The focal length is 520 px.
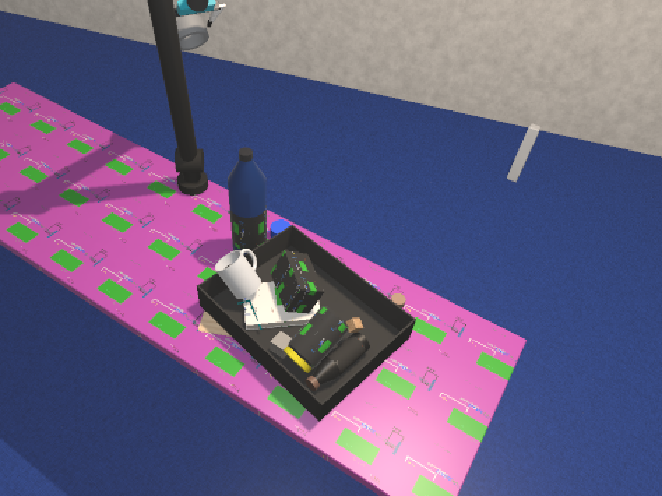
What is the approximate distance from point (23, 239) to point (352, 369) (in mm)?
908

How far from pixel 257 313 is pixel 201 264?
0.224 metres

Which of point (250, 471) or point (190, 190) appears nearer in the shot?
point (190, 190)

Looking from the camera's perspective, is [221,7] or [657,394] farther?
[657,394]

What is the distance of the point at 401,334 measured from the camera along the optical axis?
44.99 inches

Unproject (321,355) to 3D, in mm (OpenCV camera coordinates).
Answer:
(-20, 225, 1077)

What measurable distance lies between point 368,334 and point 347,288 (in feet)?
0.456

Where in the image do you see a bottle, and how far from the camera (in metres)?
(247, 203), 1.189 metres

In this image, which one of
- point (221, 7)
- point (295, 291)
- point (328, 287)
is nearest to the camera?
point (295, 291)

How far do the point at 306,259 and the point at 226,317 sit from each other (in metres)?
0.233

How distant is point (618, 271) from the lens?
2.438m

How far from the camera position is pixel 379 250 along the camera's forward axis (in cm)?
239.8

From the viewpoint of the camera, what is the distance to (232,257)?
1218 millimetres

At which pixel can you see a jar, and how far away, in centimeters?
(316, 338), 106.8 centimeters

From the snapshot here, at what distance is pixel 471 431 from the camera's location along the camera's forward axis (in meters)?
1.072

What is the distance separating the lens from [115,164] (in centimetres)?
155.1

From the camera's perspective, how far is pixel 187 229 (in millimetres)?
1392

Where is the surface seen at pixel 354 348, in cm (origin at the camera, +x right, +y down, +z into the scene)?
(4.8, 21.9, 112.3)

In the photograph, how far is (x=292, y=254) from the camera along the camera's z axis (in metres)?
1.212

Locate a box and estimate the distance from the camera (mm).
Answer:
(296, 282), 1149 mm
